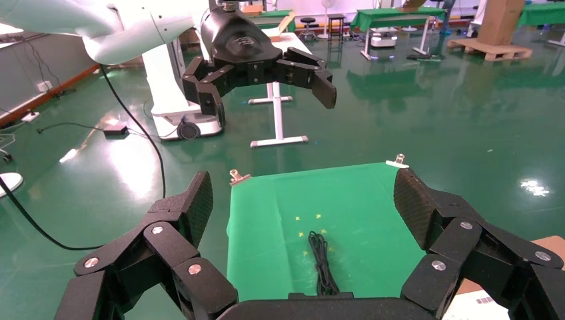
- range to the surface at (x=122, y=267): 9.0 centimetres
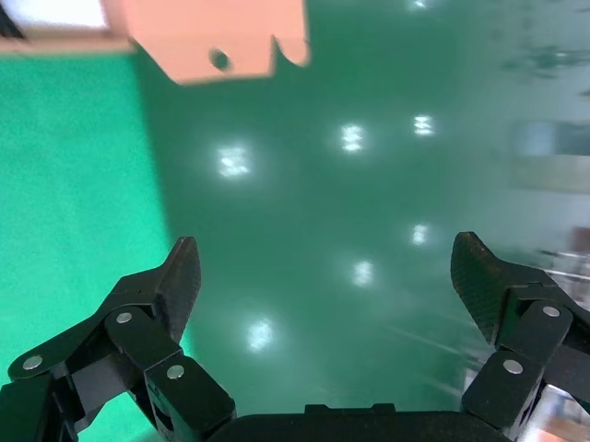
- range to the surface at (x=506, y=357): 8.3 centimetres
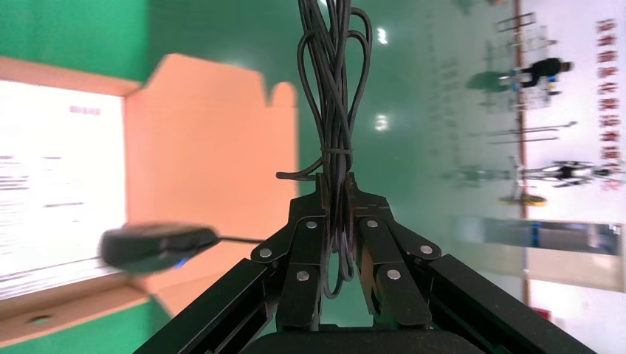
- range to the surface at (x=7, y=209): 30.1 centimetres
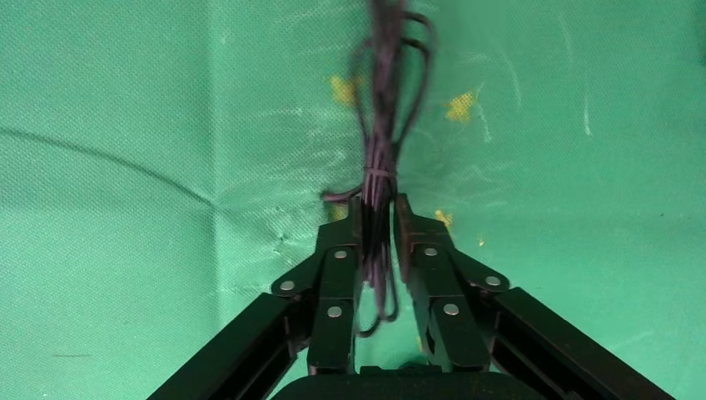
- range to the surface at (x=89, y=337): 16.8 centimetres
